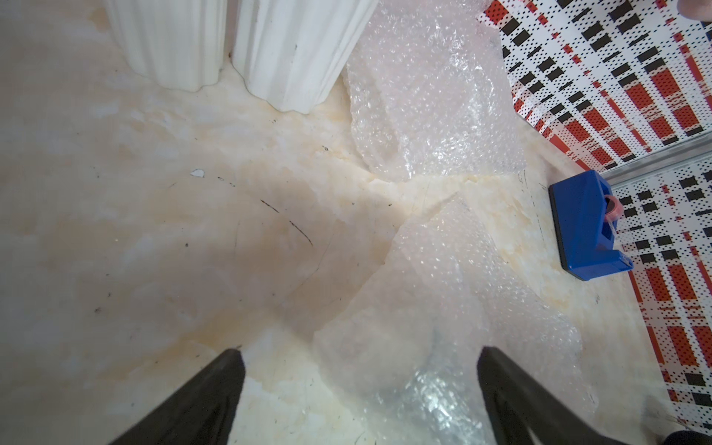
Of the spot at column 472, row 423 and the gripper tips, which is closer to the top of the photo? the gripper tips
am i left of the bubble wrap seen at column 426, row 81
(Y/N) Y
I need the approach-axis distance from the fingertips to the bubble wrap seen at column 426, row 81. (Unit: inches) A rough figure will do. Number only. 7
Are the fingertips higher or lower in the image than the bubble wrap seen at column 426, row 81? lower
